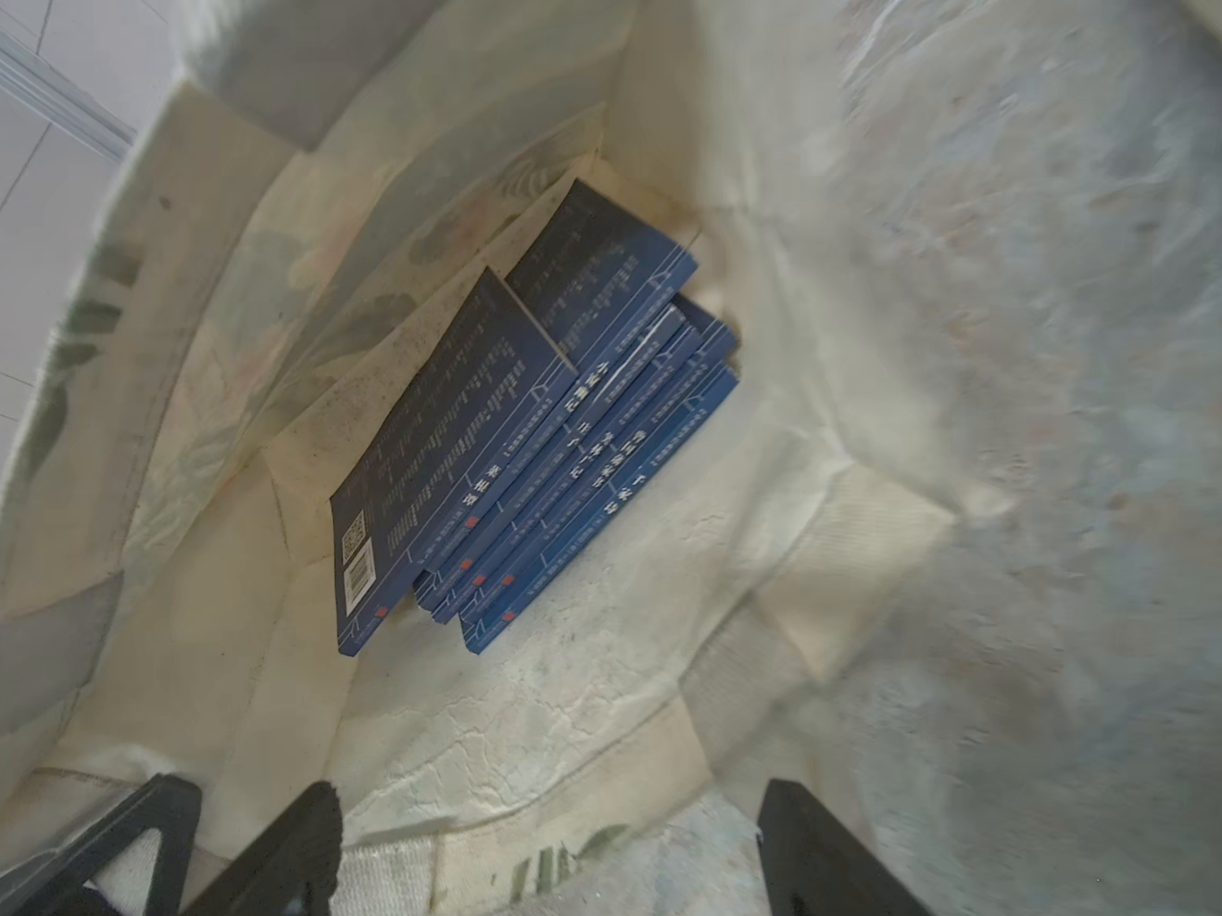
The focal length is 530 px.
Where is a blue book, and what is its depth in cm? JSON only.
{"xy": [496, 376], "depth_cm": 26.4}
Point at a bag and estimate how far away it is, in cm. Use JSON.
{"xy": [365, 149], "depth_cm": 12.3}
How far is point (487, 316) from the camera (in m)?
0.29
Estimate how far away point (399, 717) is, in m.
0.25
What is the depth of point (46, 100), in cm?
56.8
